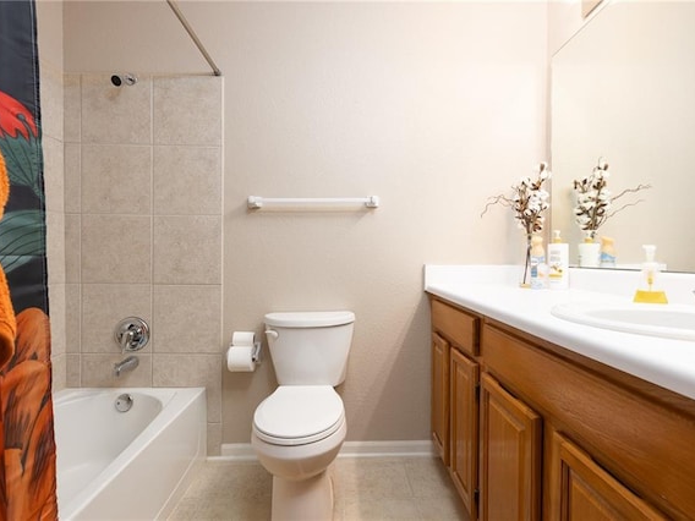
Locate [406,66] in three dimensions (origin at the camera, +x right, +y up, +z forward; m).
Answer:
(0.29, 0.96, 1.69)

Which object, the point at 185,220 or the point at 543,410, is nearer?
the point at 543,410

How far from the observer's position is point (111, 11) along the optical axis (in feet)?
5.35

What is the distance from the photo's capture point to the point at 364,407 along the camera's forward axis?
170 centimetres

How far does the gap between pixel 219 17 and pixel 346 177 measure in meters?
0.98

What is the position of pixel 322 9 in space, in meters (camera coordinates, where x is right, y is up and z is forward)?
(-0.12, 1.22, 1.66)

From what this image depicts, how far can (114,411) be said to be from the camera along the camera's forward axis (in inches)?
61.5

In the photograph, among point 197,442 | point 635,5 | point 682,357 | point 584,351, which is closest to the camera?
point 682,357

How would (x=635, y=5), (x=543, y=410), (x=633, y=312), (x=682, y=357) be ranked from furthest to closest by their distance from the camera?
(x=635, y=5) → (x=633, y=312) → (x=543, y=410) → (x=682, y=357)

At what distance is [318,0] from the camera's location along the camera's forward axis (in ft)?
5.43

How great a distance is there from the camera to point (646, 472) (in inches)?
19.6

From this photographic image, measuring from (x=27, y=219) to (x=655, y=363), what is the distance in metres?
0.89

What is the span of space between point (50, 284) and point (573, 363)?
1977mm

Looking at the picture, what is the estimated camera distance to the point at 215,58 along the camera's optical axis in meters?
1.65

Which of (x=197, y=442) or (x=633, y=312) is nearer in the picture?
(x=633, y=312)

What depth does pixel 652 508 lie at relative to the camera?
490 millimetres

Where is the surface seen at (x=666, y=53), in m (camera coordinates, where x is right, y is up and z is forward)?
(1.02, 0.67, 1.10)

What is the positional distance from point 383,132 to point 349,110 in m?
0.20

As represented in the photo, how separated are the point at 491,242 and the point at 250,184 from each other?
1.23 meters

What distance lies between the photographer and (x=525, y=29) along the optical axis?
1.70 m

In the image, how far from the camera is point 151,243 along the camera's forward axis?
163 centimetres

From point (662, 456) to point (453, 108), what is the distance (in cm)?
161

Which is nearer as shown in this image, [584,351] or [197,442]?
[584,351]
